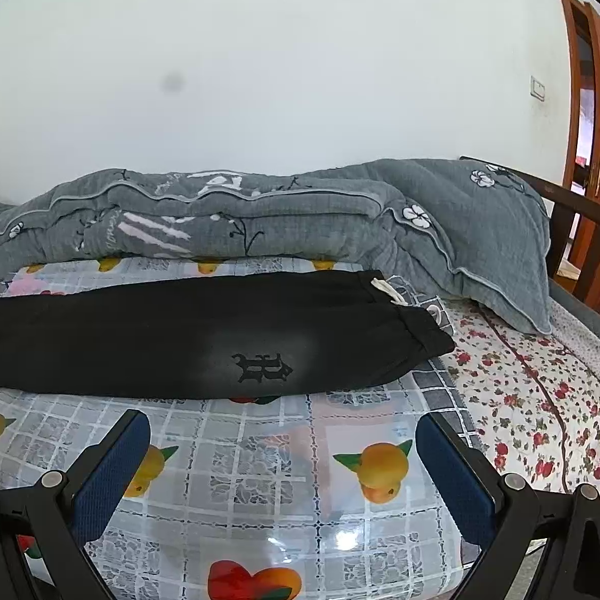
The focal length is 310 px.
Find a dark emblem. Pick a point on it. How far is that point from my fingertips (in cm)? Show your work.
Where the fingertips would meet: at (285, 409), depth ≈ 12.9 cm
Dark emblem: at (261, 369), depth ≈ 36.9 cm
Ahead = object depth - fingertip depth = 36.9 - 12.9 = 24.0 cm
Right of the fingertips ≈ -2.6 cm
Down from the fingertips ≈ 1.8 cm
Total distance = sqrt(ahead^2 + right^2 + down^2) = sqrt(24.0^2 + (-2.6)^2 + 1.8^2) = 24.2 cm
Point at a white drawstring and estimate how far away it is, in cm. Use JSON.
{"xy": [386, 287], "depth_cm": 53.1}
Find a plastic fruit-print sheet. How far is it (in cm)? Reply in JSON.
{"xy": [267, 490], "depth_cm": 26.1}
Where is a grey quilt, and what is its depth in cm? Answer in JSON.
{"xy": [227, 221], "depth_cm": 60.1}
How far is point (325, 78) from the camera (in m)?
0.690
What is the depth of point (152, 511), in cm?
23.4
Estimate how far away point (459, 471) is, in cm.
7.4
